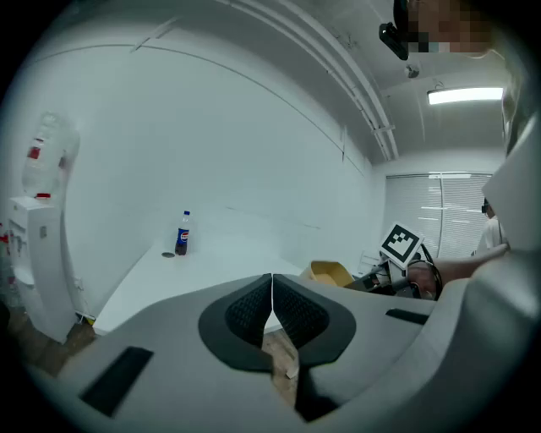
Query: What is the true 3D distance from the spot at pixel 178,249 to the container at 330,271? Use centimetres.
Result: Approx. 71.4 centimetres
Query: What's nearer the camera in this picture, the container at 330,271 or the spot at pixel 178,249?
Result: The container at 330,271
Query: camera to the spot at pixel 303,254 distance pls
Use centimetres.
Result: Approx. 127.4 centimetres
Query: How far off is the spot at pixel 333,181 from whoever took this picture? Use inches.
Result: Approx. 59.7 inches
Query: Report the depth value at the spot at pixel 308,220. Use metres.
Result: Approx. 1.272 metres
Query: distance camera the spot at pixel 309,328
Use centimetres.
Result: Approx. 6.4 centimetres
